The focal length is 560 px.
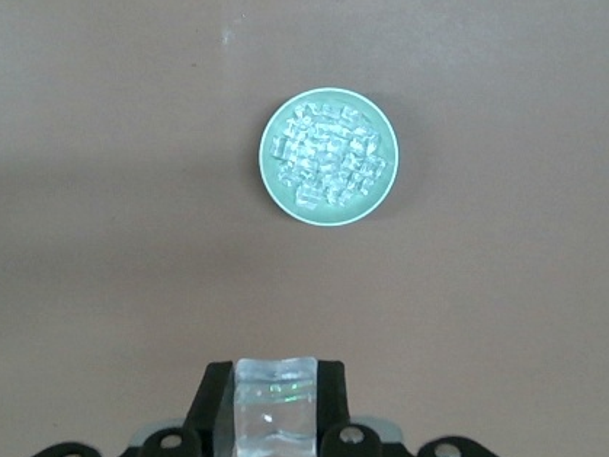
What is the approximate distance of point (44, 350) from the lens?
650 mm

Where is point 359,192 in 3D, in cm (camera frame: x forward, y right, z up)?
(57.3, 5.6, 3.7)

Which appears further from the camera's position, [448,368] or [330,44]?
[448,368]

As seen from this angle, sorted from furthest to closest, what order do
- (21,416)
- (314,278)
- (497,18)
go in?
(21,416) → (314,278) → (497,18)

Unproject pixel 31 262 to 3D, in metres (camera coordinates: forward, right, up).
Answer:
(0.625, -0.301, -0.037)

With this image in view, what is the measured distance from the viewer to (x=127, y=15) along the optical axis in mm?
559

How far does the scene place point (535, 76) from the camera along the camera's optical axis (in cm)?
56.9

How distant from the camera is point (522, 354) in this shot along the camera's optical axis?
0.65 meters

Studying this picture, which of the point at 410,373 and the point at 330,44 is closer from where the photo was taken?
the point at 330,44

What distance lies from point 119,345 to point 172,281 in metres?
0.10

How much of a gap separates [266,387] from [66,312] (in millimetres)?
549

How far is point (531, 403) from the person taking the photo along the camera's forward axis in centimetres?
66.0

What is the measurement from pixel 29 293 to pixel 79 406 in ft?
0.48

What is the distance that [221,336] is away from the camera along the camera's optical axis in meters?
0.64

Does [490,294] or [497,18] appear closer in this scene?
[497,18]

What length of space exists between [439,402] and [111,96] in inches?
19.59

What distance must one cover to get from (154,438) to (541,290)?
585 millimetres

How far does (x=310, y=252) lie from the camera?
0.62m

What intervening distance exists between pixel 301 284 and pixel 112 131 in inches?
10.25

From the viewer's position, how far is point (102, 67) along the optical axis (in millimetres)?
572

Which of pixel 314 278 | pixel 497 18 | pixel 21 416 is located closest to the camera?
pixel 497 18

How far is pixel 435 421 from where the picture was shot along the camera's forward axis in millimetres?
666

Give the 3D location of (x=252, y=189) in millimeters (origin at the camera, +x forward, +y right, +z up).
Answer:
(602, -56, 42)
